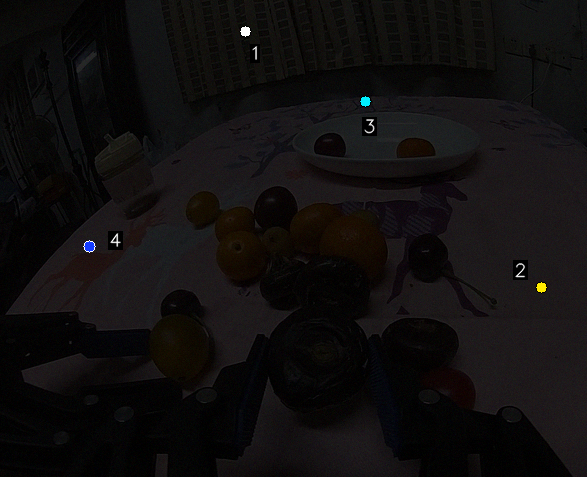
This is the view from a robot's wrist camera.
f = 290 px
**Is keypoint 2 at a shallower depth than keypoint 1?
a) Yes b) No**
a) Yes

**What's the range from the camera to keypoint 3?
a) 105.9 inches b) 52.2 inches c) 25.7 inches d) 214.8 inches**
c) 25.7 inches

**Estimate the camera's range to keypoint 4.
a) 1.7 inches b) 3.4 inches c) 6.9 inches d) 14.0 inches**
d) 14.0 inches

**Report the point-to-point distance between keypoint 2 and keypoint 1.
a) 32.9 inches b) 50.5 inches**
b) 50.5 inches

